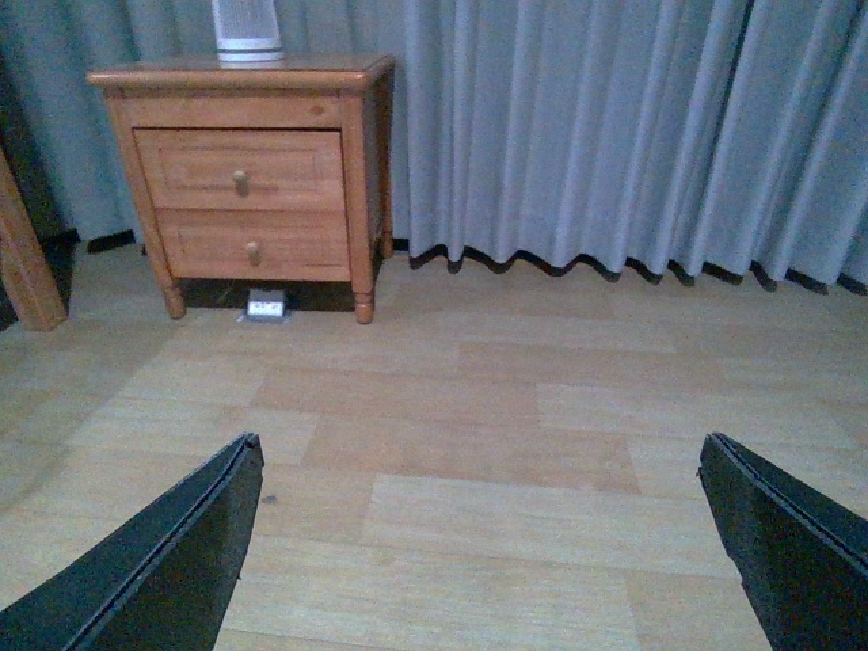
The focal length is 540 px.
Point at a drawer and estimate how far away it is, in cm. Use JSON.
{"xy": [197, 168], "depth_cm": 96.6}
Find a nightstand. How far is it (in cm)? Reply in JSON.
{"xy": [258, 162], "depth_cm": 95.2}
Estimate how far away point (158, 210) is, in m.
1.006
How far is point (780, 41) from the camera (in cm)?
101.6
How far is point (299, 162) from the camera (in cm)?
94.8
